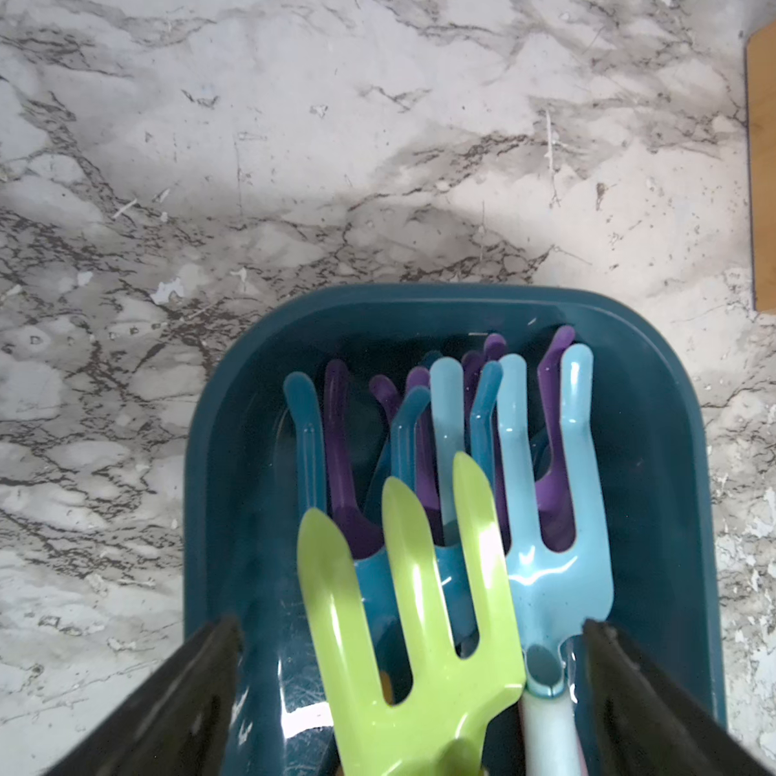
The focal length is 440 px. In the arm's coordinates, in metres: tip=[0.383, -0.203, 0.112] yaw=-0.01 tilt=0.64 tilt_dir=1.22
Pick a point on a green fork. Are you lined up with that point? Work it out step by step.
Green fork: at (416, 736)
Where the gripper would land if lowered vertically: (376, 586)
Gap right in the image ≈ 0.008 m
Gap up in the image ≈ -0.034 m
Image right, in the arm's axes = (cos(yaw), sin(yaw)) = (cos(-0.01), sin(-0.01)) = (1.000, -0.010)
Image up, in the arm's axes = (-sin(yaw), cos(yaw)) = (0.010, 1.000)
Move = gap right × image right + gap up × image up = 0.008 × (1.000, -0.010) + (-0.034) × (0.010, 1.000) = (0.008, -0.034) m
Target = tip + move = (0.383, -0.203) + (0.008, -0.034) = (0.391, -0.237) m
Length of the move = √(0.008² + (-0.034)²) = 0.035 m
Lined up (within 0.02 m)? 0.035 ≥ 0.02, so no
